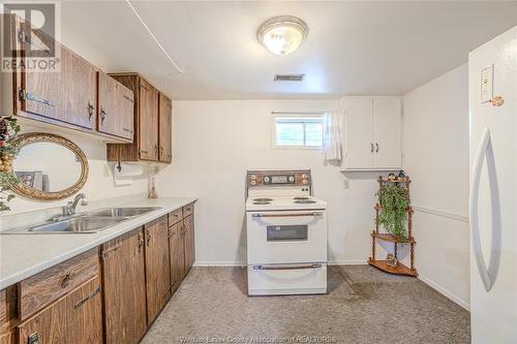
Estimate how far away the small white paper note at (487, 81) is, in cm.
116.4
